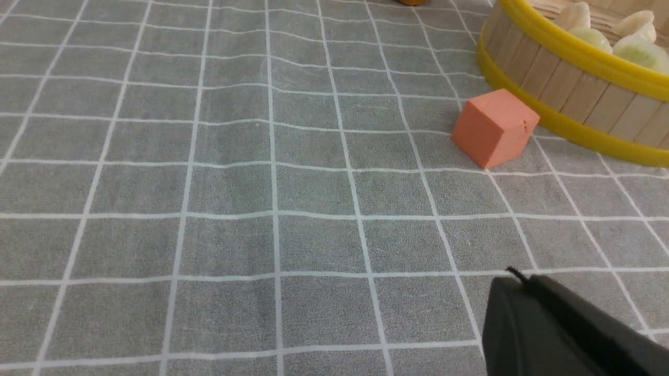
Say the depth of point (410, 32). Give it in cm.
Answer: 44.9 cm.
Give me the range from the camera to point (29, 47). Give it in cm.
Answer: 33.8 cm.
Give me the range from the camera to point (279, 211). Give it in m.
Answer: 0.266 m.
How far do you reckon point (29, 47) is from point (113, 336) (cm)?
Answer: 24.5 cm.
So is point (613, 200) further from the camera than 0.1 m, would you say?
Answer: Yes.
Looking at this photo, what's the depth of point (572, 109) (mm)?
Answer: 347 mm.
